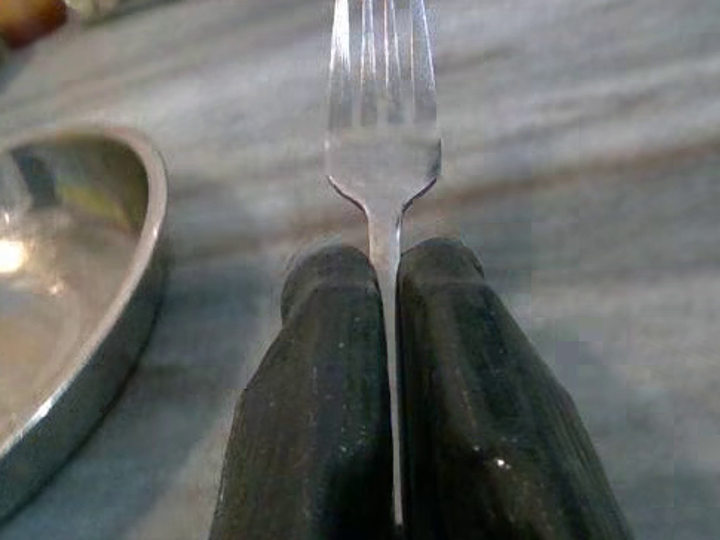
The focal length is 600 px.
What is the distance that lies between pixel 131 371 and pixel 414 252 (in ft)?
0.261

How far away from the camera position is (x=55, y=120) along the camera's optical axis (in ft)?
0.912

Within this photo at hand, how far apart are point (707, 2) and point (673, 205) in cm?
8.2

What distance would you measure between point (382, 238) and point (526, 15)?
0.118 meters

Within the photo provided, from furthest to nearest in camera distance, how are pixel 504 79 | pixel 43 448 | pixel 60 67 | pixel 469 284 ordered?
pixel 60 67 > pixel 504 79 > pixel 43 448 > pixel 469 284

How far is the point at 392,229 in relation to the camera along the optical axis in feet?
0.400

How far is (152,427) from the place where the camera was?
12.9cm

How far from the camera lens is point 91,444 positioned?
0.131 m

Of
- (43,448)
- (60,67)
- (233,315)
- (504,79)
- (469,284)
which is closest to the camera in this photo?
(469,284)

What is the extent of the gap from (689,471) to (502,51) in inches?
5.30

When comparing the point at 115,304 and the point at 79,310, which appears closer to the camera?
the point at 115,304

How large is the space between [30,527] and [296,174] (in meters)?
0.107

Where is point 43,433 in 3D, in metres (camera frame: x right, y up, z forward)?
(-0.061, -0.031, 0.115)

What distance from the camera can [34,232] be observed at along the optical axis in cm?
18.8

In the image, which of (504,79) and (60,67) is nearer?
(504,79)

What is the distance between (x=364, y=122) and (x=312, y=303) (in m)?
0.071

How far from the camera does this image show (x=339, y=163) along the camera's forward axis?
5.16 inches

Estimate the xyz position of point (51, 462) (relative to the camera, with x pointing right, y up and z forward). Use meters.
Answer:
(-0.064, -0.040, 0.124)

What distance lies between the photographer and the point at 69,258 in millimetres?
180

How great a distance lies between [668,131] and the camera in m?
0.138

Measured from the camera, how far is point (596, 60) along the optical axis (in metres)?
0.165

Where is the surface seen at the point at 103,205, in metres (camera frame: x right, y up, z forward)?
(-0.079, 0.020, 0.182)

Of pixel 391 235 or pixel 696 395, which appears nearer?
pixel 696 395
